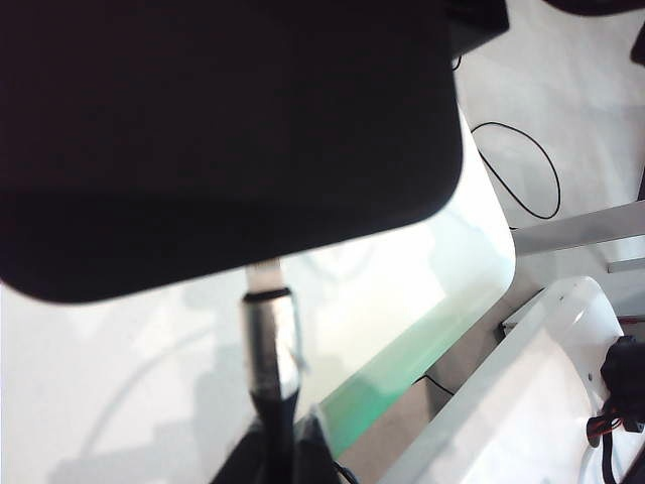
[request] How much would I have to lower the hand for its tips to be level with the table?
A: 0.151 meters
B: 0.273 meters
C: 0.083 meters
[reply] A: 0.151 meters
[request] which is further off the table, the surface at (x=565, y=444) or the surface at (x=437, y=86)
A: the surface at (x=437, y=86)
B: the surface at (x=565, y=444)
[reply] A: the surface at (x=437, y=86)
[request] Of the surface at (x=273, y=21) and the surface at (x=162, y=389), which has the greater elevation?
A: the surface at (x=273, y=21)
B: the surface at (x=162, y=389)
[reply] A: the surface at (x=273, y=21)
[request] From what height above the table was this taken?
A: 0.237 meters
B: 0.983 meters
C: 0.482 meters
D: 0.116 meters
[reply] A: 0.237 meters
